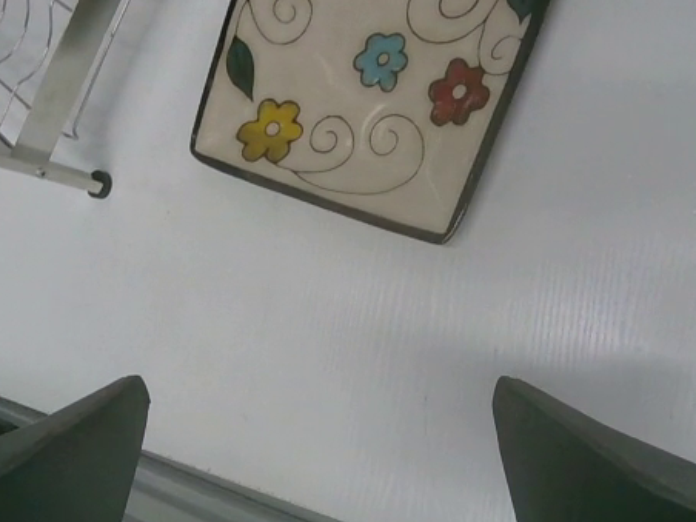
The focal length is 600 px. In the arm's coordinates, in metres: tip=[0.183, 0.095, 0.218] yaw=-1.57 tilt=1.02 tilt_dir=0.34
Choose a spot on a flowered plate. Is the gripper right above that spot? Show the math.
Flowered plate: pixel (368, 63)
Going straight down, the gripper lands at: (501, 369)
Gap right in the picture ≈ -0.074 m
Gap up in the picture ≈ 0.189 m
Picture right, in the arm's axes = (cos(yaw), sin(yaw)) = (cos(-1.57), sin(-1.57)) = (0.001, -1.000)
Picture up, in the arm's axes = (-sin(yaw), cos(yaw)) = (1.000, 0.001)
Move = gap right × picture right + gap up × picture up = -0.074 × (0.001, -1.000) + 0.189 × (1.000, 0.001) = (0.189, 0.074) m
Goal = tip + move = (0.183, 0.095) + (0.189, 0.074) = (0.372, 0.169) m
Length of the move = √(0.189² + 0.074²) = 0.203 m
Lined up (within 0.02 m)? 0.203 ≥ 0.02, so no
